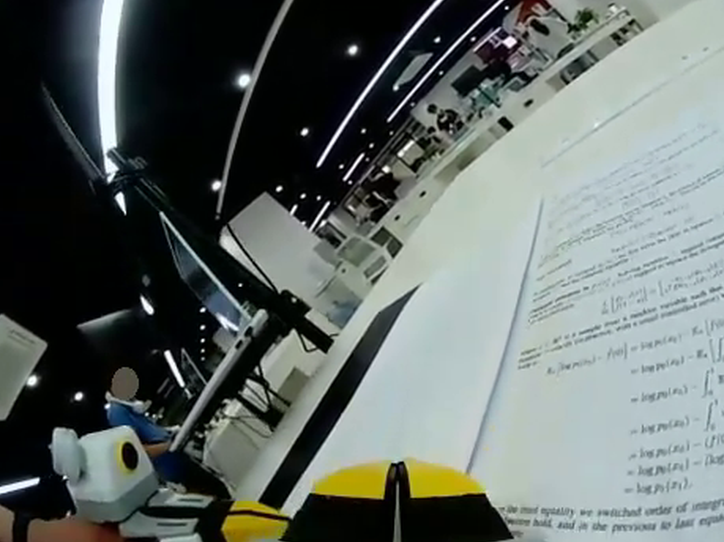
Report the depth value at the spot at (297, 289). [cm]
440 cm

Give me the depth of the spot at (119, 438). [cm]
18 cm

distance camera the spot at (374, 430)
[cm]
19 cm

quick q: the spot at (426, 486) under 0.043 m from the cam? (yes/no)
no

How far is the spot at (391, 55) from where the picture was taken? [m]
4.36 m

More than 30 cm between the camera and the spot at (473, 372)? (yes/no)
no

